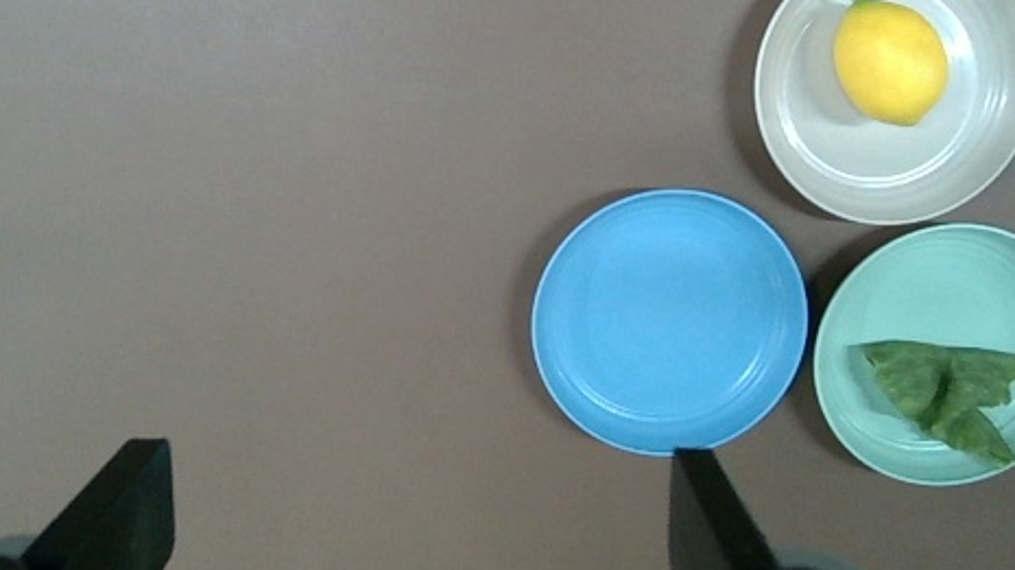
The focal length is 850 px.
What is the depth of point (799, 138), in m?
0.600
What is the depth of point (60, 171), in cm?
61.5
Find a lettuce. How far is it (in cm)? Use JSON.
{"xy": [948, 385], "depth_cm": 61.6}
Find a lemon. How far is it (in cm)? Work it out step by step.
Location: (889, 57)
Edges: (875, 119), (903, 7)
Size in the image = √((903 - 875)² + (119 - 7)²) = 115 px
Physical size ≈ 7.4 cm
Distance from the camera = focal length · physical size / size in the image = 850 · 7.4 / 115 = 54.7 cm
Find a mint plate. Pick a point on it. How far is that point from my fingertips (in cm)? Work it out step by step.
Where the fingertips would meet: at (423, 488), depth ≈ 16.4 cm
Mint plate: at (885, 450), depth ≈ 62.3 cm
Ahead = object depth - fingertip depth = 62.3 - 16.4 = 45.9 cm
Right of the fingertips ≈ 31.3 cm
Down from the fingertips ≈ 14.7 cm
Straight-line distance = √(ahead² + right² + down²) = √(45.9² + 31.3² + 14.7²) = 57.5 cm
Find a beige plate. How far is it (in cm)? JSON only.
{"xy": [994, 110], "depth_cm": 59.0}
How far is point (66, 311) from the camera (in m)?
0.630
